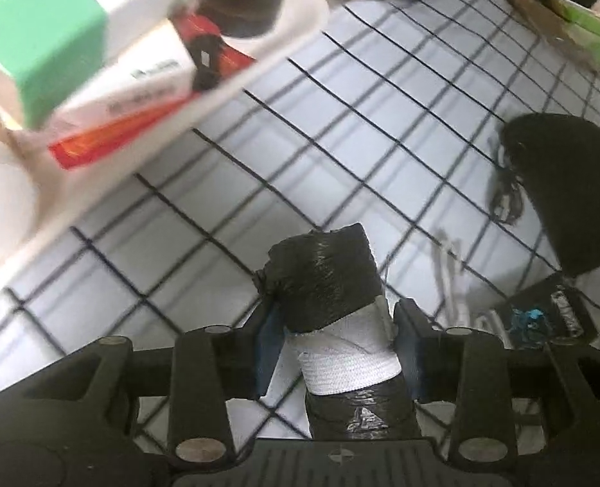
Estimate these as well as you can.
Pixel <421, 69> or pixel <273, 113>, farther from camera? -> Pixel <421, 69>
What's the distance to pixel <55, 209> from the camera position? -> About 21.9 cm
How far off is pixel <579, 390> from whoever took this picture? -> About 7.0 cm
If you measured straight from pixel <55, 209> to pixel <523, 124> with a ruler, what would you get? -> About 30.9 cm
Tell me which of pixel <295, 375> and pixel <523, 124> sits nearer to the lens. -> Pixel <295, 375>
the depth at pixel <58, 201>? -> About 22.2 cm
